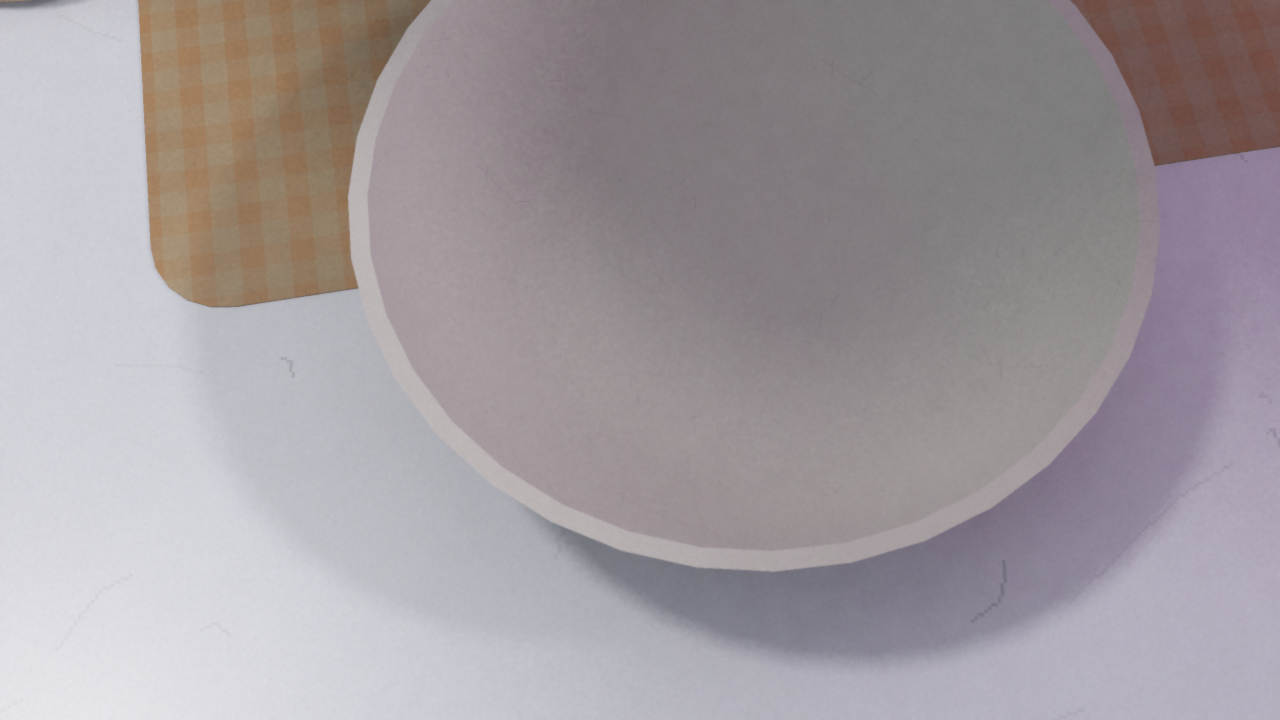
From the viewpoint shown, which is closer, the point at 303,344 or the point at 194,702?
the point at 194,702

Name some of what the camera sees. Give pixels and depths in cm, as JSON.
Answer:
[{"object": "bowl", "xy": [754, 259], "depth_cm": 29.2}]

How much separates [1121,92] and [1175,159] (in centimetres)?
3.7

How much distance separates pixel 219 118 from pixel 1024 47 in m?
0.142

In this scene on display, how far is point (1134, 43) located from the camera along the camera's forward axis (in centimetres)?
31.3

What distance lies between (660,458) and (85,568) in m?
0.094

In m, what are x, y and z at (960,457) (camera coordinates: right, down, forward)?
(0.049, 0.015, 0.261)

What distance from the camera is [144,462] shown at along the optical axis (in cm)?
28.4

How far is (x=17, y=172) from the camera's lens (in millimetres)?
307

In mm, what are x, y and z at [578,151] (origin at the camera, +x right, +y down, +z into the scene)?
(-11, -36, 300)

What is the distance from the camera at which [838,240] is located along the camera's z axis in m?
0.293

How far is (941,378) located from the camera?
0.279 metres

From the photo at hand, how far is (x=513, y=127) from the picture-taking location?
11.59 inches

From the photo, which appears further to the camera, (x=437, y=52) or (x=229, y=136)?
(x=229, y=136)

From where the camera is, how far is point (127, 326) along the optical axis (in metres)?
0.294

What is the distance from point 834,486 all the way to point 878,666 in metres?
0.029

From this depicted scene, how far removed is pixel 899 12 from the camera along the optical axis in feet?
0.973
